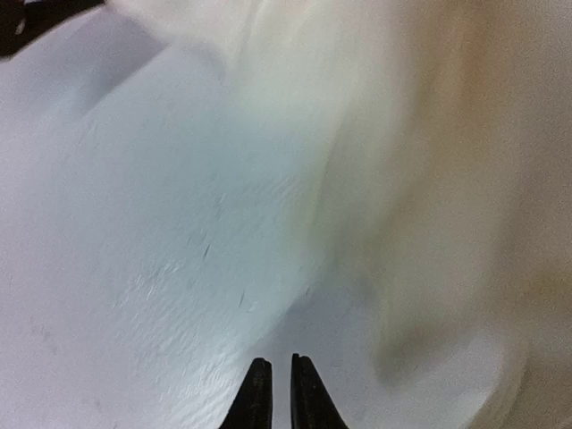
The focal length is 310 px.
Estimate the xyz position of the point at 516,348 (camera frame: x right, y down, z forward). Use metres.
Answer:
(0.124, 0.070, 0.118)

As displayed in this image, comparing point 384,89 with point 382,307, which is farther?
point 384,89

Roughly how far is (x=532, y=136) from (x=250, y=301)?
19.4 cm

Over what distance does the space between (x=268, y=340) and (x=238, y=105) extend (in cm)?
12.2

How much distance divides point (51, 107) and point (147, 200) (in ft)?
0.424

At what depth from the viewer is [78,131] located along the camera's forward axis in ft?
0.554

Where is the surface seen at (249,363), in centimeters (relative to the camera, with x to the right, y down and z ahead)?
(-1.4, 6.8, 13.0)

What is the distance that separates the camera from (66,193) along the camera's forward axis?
0.159 m

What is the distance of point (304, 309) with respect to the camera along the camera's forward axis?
0.134m

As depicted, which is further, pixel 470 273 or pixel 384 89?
pixel 384 89

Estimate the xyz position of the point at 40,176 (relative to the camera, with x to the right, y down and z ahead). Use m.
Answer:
(-0.163, -0.027, 0.164)

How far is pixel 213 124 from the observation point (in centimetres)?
15.9

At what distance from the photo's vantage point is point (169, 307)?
13.9cm

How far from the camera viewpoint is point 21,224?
158 mm

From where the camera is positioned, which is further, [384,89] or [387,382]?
[384,89]

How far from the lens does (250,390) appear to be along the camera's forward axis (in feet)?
0.223

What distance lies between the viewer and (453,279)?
130 millimetres

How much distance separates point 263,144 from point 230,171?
0.022m

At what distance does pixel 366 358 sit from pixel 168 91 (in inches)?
7.16

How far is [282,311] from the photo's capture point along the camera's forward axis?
0.441ft

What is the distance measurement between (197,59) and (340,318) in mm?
170
